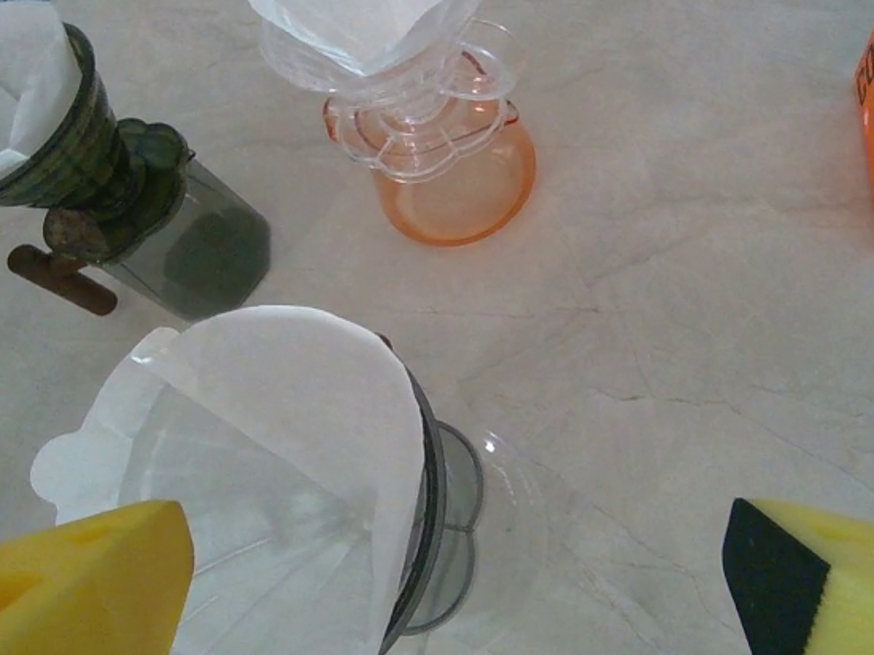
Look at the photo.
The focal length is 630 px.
depth to the dripper at (434, 504): 0.15 m
